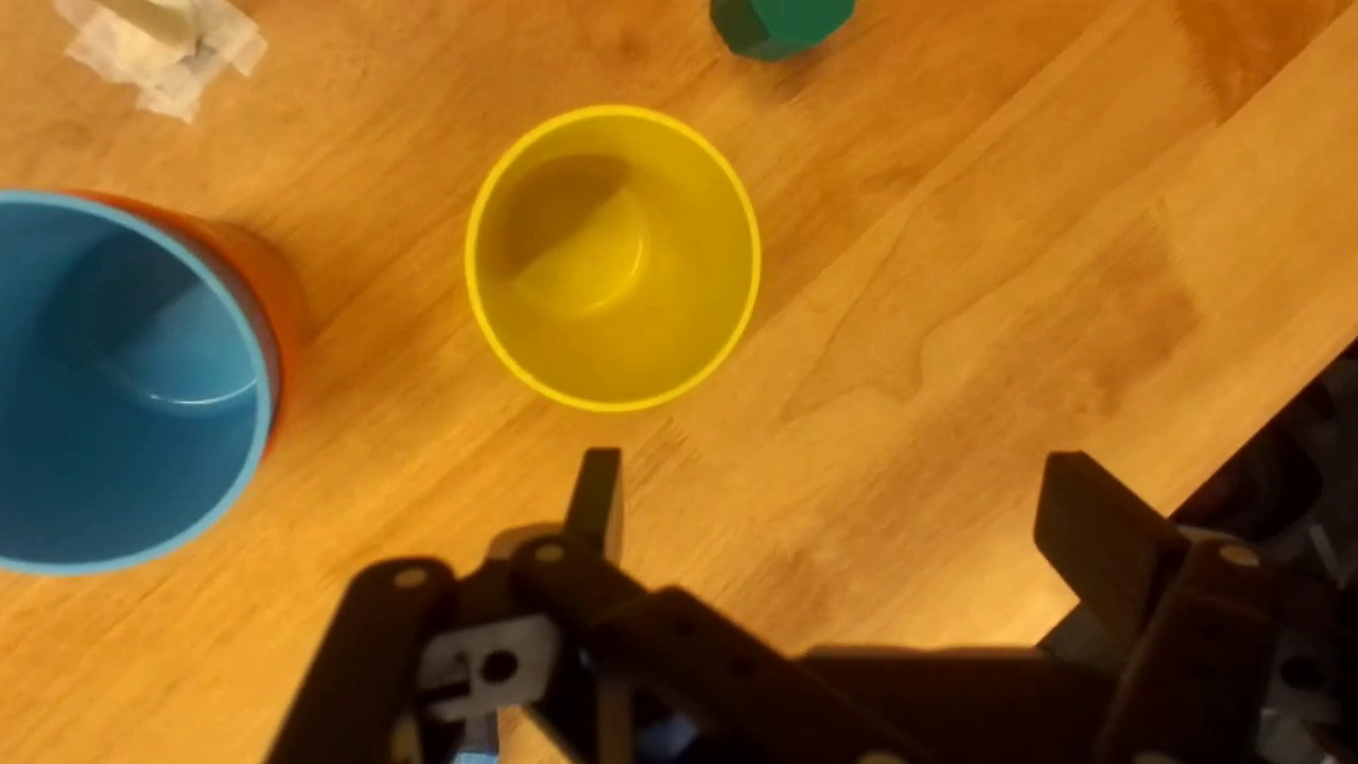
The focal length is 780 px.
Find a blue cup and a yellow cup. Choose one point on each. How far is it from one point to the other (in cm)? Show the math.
Blue cup: at (139, 353), depth ≈ 23.4 cm
Yellow cup: at (610, 231), depth ≈ 28.1 cm
Difference across the image ≈ 14.5 cm
Depth difference = 28.1 - 23.4 = 4.7 cm
Straight-line distance = √(difference across the image² + depth difference²) = √(14.5² + 4.7²) = 15.2 cm
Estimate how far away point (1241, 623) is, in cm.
9.2
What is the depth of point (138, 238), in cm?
22.8
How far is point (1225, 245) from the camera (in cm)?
35.9
